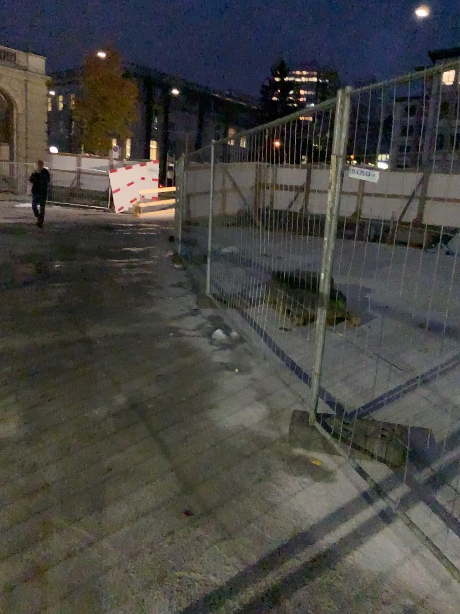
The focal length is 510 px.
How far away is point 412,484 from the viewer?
2.59m

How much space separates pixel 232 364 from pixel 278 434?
1180mm

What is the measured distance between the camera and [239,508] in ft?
7.84

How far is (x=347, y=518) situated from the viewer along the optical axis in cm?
235

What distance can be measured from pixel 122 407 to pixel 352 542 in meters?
1.72

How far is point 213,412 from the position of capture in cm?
336

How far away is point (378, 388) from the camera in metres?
3.83

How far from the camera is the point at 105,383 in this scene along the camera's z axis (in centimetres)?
370

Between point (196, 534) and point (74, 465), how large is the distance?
2.70 ft

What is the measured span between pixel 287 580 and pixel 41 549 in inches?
39.3

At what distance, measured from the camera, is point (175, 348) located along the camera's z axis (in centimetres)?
453

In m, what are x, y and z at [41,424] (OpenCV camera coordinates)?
(-1.14, 0.75, 3.07)

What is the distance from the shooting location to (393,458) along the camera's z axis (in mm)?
2797

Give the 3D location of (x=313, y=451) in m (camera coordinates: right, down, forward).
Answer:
(0.49, 0.86, 2.92)

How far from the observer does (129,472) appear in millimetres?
2625

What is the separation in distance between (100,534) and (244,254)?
3.10m

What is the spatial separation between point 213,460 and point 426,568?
116 cm

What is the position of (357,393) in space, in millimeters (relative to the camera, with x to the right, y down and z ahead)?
(944, 686, 3756)
